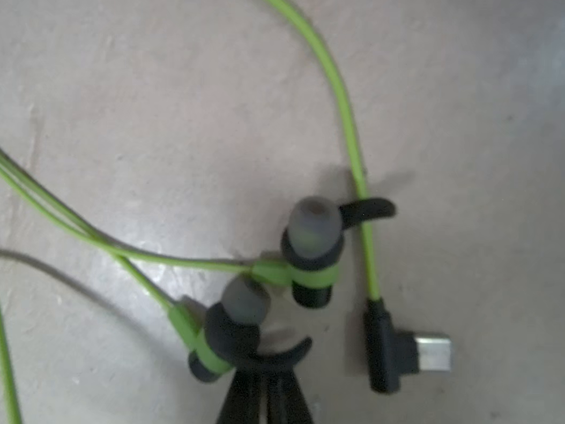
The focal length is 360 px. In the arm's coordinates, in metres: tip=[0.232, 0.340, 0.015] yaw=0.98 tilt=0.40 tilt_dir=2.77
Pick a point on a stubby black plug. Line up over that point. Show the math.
Stubby black plug: pixel (400, 352)
Where the gripper would land: (266, 379)
Error right in the picture ≈ 0.033 m
Error up in the picture ≈ 0.011 m
Picture right, in the arm's axes = (cos(yaw), sin(yaw)) = (cos(0.98), sin(0.98)) = (0.557, 0.830)
Picture up, in the arm's axes = (-sin(yaw), cos(yaw)) = (-0.830, 0.557)
Move = error right × picture right + error up × picture up = 0.033 × (0.557, 0.830) + 0.011 × (-0.830, 0.557) = (0.009, 0.034) m
Target = tip + move = (0.232, 0.340) + (0.009, 0.034) = (0.241, 0.374) m
Length of the move = √(0.009² + 0.034²) = 0.035 m
Lined up already (within 0.02 m)? 0.035 ≥ 0.02, so no
